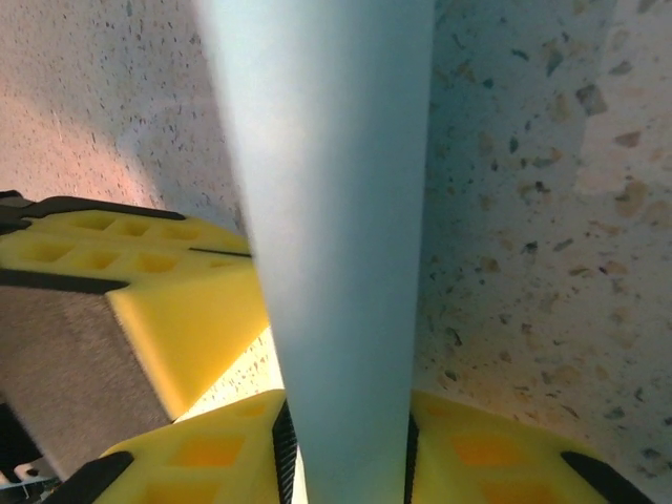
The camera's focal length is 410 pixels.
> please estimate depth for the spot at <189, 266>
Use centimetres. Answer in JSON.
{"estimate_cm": 9.6}
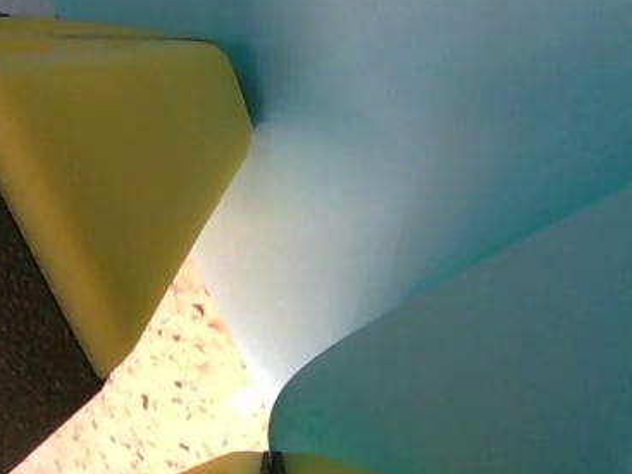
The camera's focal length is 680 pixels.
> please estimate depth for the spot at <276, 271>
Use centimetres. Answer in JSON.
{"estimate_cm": 10.2}
